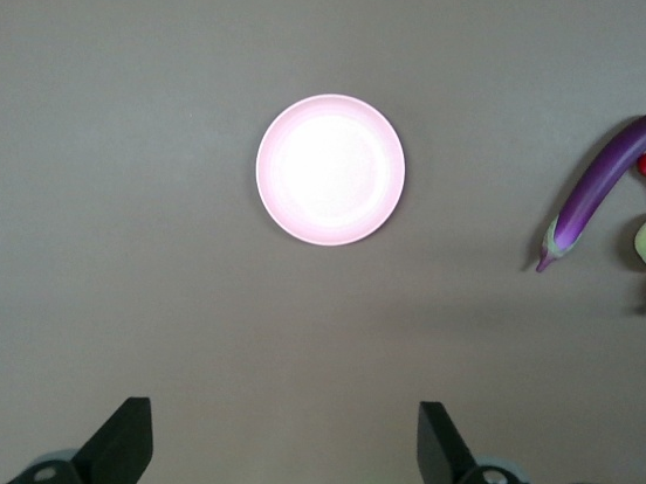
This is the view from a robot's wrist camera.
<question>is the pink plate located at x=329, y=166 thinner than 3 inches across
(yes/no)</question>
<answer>No.</answer>
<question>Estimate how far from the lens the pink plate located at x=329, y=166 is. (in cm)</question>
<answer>~61.9 centimetres.</answer>
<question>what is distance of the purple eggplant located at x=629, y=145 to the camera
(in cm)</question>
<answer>~56.9 centimetres.</answer>
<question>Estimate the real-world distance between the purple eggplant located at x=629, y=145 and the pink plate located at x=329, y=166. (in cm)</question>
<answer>~38.2 centimetres.</answer>
